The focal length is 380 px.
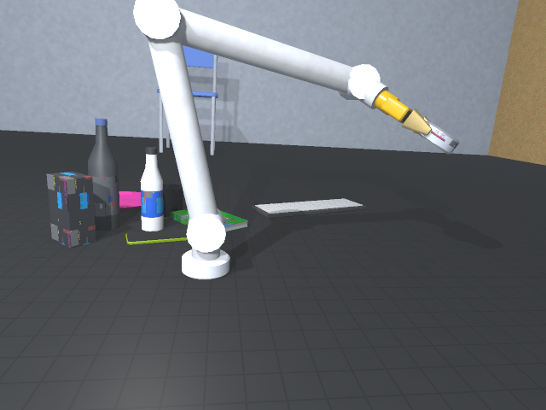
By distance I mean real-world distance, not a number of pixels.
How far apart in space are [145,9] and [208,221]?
1.297 feet

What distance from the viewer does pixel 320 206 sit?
4.604 feet

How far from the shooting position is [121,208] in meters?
1.239

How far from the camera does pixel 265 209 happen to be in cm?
130.4

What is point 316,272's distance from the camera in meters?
0.855

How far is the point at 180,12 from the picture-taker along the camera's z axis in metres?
0.682

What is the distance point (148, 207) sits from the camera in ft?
3.414

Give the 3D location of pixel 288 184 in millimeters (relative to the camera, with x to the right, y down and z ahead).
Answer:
(79, -100, 1874)

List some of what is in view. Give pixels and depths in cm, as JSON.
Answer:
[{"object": "phone", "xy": [156, 237], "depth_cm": 99.1}, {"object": "bottle", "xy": [152, 193], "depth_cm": 103.2}, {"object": "box", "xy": [72, 208], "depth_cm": 88.4}, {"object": "keyboard", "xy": [306, 207], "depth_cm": 136.5}]

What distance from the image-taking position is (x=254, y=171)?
223.2 cm

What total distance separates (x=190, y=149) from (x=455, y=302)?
23.88 inches

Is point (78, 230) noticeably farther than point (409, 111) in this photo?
Yes

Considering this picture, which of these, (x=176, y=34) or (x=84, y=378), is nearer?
(x=84, y=378)

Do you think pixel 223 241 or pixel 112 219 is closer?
pixel 223 241

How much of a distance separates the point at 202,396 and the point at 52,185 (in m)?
0.682

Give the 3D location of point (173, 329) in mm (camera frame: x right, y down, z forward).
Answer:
(-159, 199, 601)

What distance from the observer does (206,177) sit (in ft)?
2.487

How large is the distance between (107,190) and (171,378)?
0.669 metres
